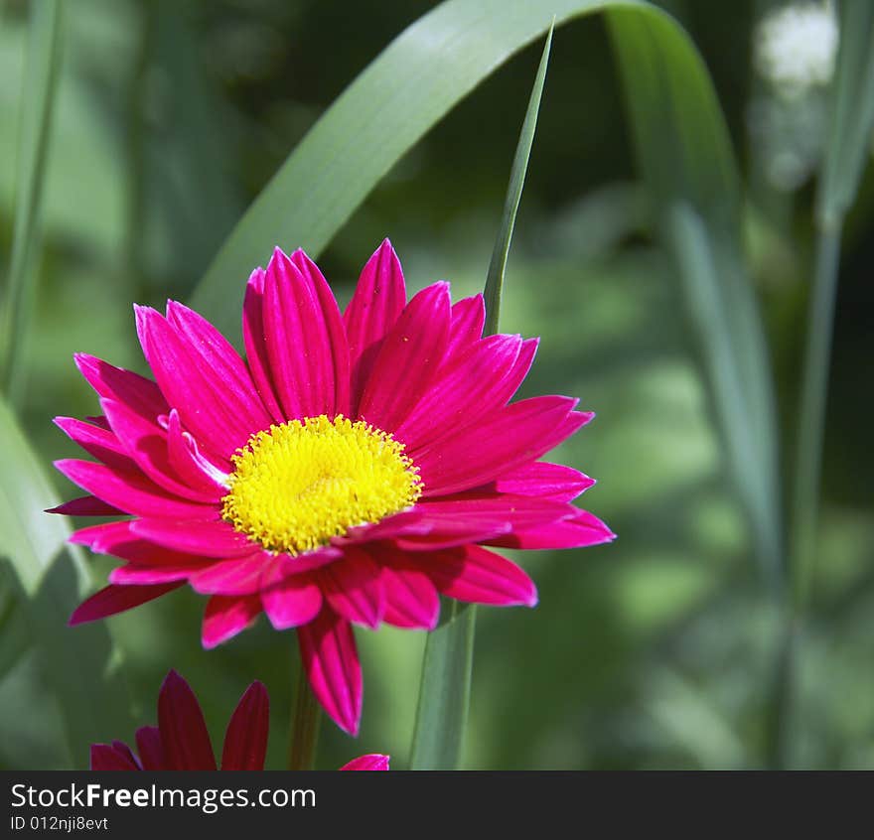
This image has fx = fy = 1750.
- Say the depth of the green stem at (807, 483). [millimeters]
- 260 millimeters.
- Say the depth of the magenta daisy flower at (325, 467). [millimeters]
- 191 millimeters.
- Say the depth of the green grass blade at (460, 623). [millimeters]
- 184 millimeters.
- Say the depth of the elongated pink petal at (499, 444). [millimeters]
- 187 millimeters.
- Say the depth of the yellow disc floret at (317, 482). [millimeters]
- 190 millimeters.
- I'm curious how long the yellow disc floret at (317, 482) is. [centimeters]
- 2.1 centimeters.
